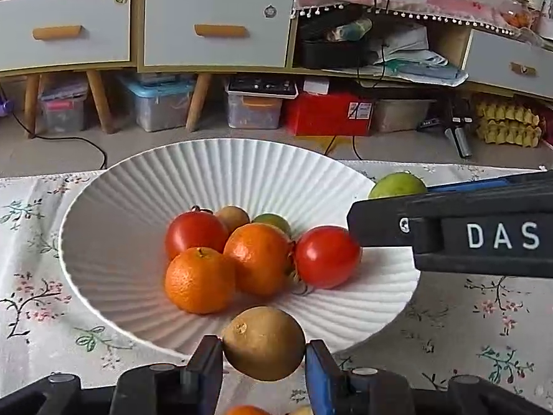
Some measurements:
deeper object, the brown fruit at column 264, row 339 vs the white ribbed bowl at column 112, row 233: the white ribbed bowl
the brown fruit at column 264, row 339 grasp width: 2.6 centimetres
